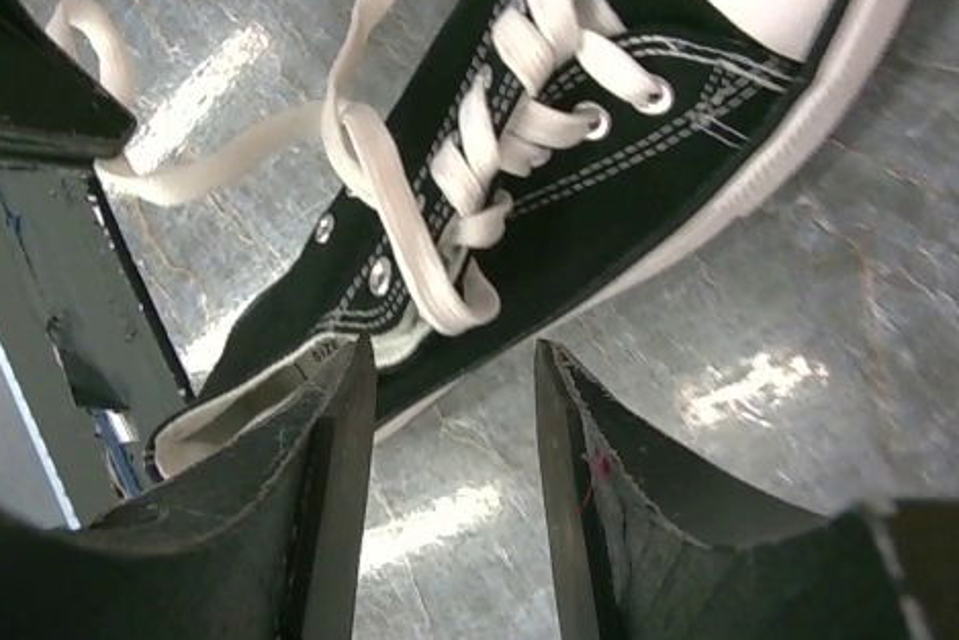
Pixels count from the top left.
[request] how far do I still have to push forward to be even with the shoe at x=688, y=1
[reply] In the gripper's forward direction, the gap from the tips to the shoe at x=688, y=1 measures 6.5 centimeters.
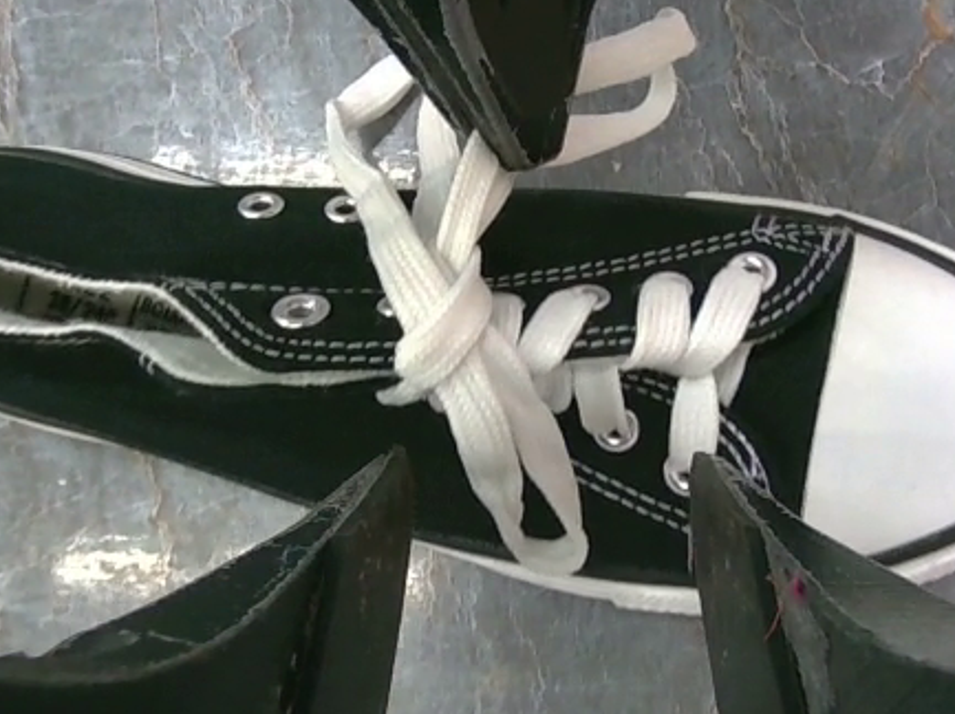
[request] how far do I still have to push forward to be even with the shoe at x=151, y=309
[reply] In the gripper's forward direction, the gap from the tips to the shoe at x=151, y=309 measures 3.0 centimeters.
